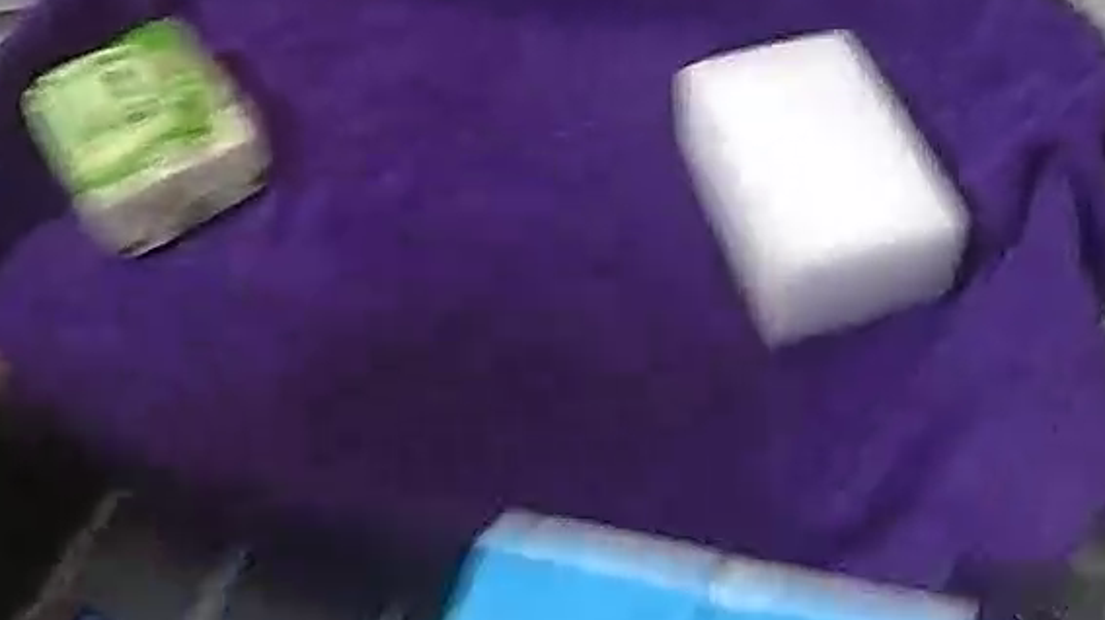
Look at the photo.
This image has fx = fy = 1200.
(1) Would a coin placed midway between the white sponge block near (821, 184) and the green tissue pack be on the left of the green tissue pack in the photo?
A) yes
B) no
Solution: B)
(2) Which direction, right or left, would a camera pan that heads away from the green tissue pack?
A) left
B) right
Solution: B)
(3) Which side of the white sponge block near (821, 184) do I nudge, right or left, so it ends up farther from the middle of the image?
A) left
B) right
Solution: A)
